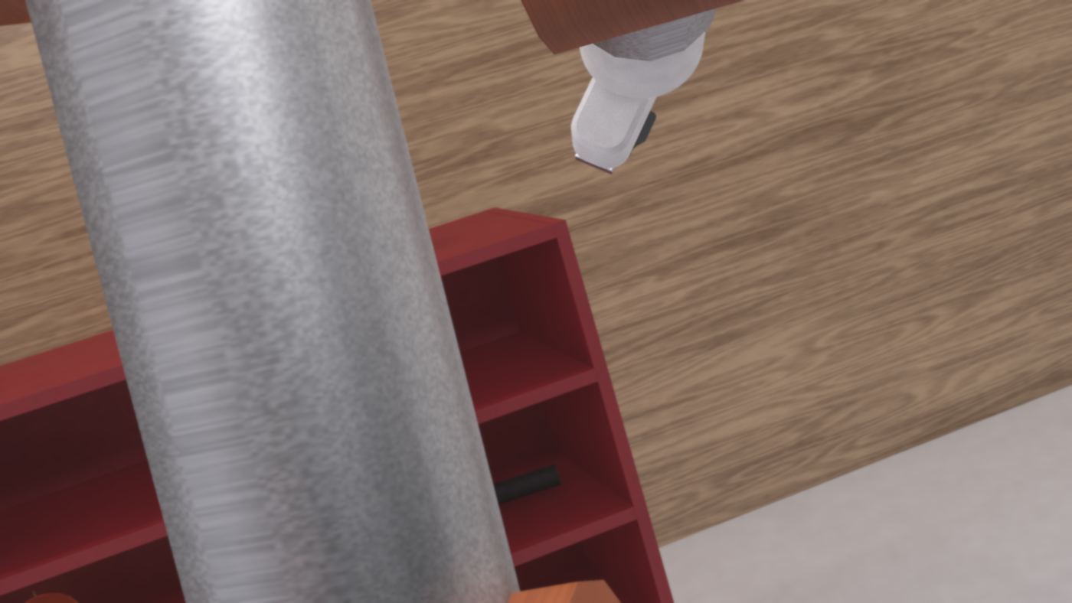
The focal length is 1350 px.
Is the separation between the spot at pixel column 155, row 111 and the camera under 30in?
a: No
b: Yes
b
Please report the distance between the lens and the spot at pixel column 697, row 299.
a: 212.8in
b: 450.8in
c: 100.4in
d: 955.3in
c
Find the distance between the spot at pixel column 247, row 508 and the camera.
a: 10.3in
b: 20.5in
a
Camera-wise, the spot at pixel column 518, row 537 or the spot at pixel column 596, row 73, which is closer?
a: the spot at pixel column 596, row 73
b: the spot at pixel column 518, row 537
a
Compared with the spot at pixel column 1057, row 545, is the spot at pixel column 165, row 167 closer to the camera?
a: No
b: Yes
b
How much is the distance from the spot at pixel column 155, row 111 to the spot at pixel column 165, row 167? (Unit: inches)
0.4in
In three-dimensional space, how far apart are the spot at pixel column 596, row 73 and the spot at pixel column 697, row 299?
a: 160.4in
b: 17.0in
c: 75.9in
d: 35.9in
c
